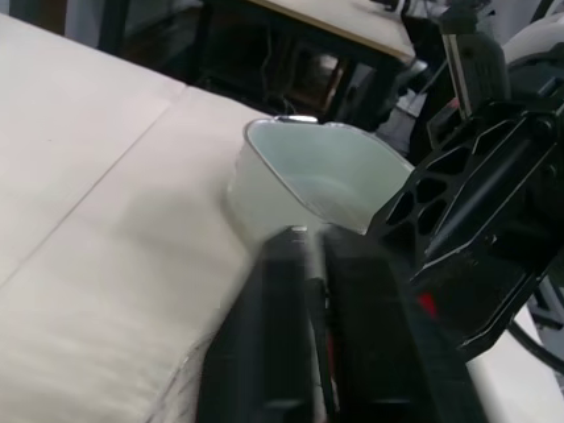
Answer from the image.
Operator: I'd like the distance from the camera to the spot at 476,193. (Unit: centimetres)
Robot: 11.1 cm
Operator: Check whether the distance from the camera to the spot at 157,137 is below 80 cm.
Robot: yes
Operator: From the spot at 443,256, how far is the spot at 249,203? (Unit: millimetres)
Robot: 294 mm
